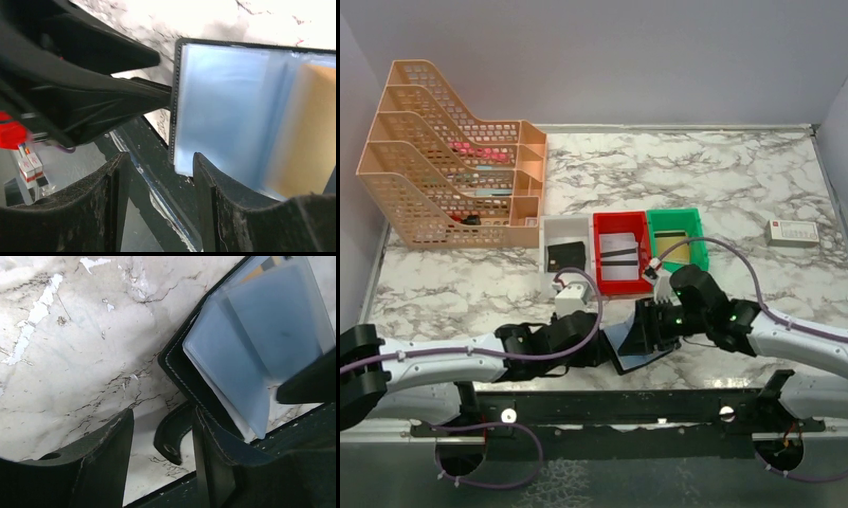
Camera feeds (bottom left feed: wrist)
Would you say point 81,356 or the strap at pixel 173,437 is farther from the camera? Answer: The strap at pixel 173,437.
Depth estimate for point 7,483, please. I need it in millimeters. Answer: 41 mm.
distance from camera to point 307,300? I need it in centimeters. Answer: 13.1 cm.
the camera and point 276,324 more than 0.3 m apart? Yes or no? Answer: No.
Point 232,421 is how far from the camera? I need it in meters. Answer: 0.156 m.
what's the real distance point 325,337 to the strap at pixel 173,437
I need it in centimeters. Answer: 12.8 cm.
